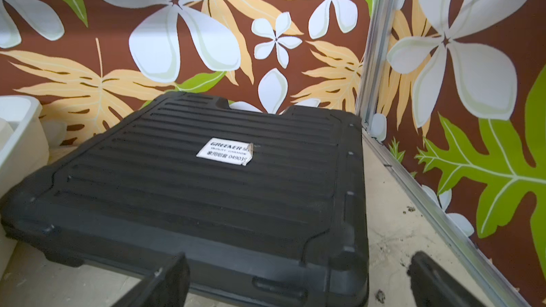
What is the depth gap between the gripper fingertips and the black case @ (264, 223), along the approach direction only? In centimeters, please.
I'd say 8.9 centimeters.
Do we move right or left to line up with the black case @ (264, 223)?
It's left for the black case @ (264, 223).
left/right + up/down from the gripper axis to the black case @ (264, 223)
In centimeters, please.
Shift 2.9 centimeters left and 7.0 centimeters down.
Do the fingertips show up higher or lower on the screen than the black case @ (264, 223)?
The fingertips are lower in the image.
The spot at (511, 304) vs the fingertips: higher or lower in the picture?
In the picture, the spot at (511, 304) appears lower than the fingertips.
